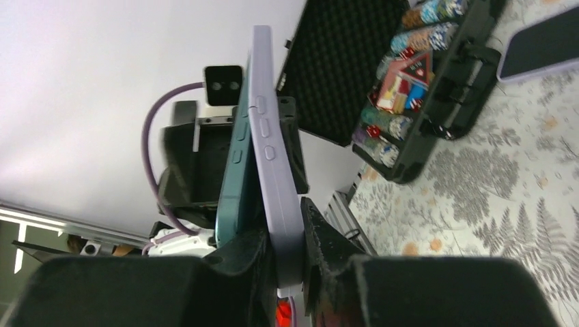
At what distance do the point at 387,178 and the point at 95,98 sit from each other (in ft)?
2.174

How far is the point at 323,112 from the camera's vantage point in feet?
2.214

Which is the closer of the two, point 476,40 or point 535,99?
point 535,99

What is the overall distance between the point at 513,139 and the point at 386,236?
264mm

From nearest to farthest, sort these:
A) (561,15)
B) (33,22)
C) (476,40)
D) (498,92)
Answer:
(561,15), (498,92), (476,40), (33,22)

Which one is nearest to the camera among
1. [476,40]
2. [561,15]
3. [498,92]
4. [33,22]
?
[561,15]

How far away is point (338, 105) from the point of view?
671mm

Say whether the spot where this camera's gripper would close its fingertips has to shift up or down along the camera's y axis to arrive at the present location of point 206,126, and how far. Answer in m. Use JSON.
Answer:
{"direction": "up", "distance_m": 0.055}

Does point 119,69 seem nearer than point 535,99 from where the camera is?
No

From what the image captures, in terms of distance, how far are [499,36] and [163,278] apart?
545mm

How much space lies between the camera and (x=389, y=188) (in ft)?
1.895

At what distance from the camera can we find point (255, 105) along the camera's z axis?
129 mm

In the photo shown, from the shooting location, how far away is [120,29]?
62.8 cm

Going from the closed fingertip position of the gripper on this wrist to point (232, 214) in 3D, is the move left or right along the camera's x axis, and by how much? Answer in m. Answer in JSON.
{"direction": "left", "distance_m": 0.020}

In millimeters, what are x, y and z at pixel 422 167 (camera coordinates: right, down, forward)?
(219, 1, 496)

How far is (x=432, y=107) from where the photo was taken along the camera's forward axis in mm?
455

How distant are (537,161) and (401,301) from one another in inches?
15.32

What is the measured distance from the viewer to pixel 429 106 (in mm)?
456

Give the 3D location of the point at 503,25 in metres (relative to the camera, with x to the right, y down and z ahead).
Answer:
(0.308, -0.207, 0.426)

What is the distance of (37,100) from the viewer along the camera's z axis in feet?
2.163

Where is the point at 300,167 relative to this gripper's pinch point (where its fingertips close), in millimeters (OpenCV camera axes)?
(7, -17, 79)

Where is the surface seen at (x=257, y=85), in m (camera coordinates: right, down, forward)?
(-0.017, -0.038, 0.139)

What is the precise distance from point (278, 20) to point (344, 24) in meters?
0.145

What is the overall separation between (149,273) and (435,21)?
58.8cm

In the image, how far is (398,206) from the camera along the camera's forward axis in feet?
1.754

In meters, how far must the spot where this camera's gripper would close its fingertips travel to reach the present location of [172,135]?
0.084

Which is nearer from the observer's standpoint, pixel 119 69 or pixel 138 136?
pixel 119 69
